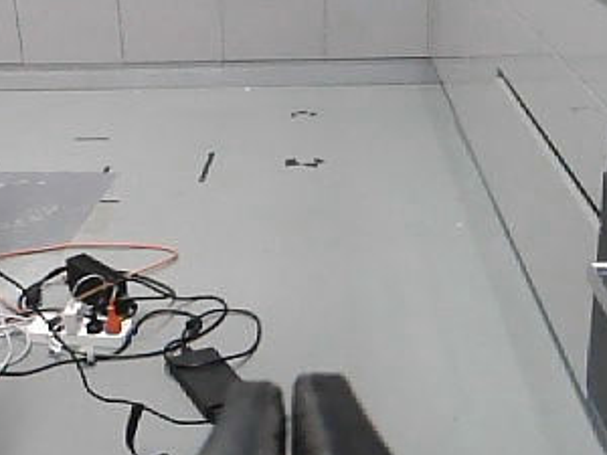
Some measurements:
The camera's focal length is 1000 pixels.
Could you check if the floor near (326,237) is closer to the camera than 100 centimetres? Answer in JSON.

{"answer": false}

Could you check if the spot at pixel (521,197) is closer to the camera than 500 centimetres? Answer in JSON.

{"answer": true}

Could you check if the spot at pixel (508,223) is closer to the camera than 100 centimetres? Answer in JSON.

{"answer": false}

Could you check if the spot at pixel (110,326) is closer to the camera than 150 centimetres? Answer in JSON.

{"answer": false}

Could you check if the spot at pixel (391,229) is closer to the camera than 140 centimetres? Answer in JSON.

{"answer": false}

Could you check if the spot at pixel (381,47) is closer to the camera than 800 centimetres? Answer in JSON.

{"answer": true}

